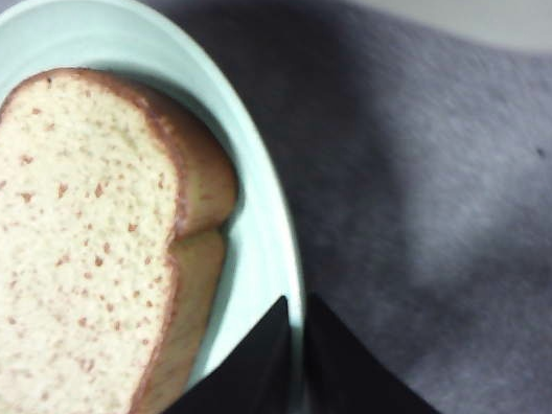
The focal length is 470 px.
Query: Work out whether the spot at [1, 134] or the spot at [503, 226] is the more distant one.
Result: spot at [1, 134]
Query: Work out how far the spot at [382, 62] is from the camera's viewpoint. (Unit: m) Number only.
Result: 0.137
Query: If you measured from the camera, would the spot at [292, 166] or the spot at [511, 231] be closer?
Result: spot at [511, 231]
